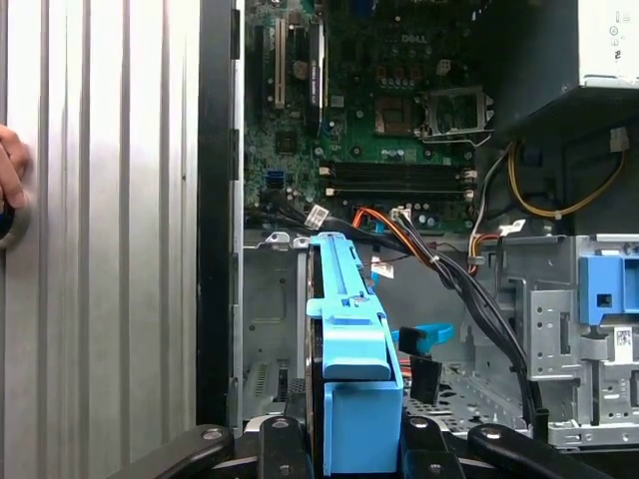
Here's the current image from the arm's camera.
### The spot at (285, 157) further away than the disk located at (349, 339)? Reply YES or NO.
YES

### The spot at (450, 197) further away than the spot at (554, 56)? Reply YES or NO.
YES

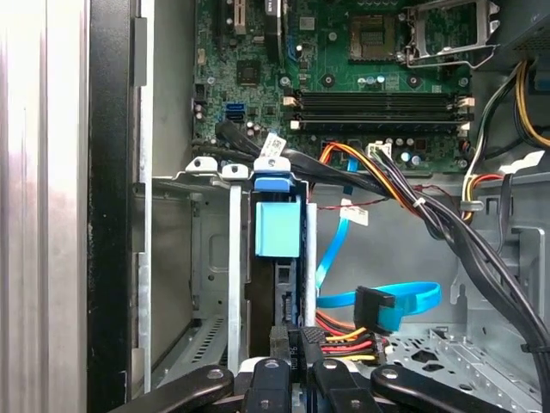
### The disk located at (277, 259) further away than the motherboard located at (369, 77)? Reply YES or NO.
NO

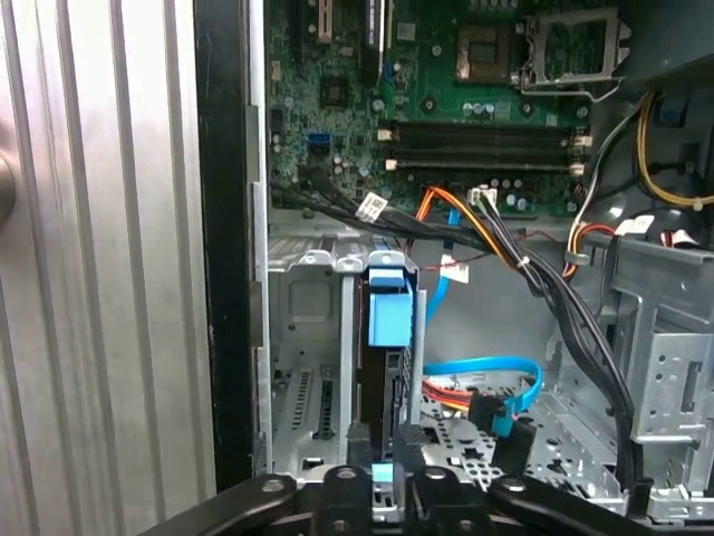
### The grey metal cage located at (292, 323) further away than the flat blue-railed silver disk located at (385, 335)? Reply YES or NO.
YES

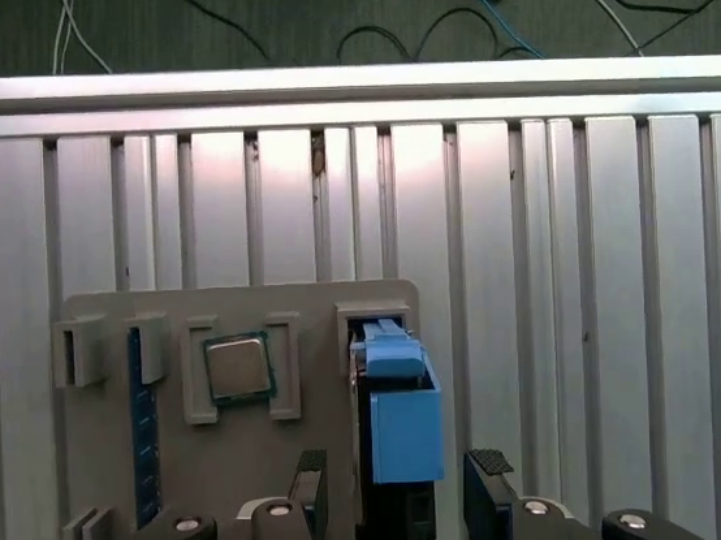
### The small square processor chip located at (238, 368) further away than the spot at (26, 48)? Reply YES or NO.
NO

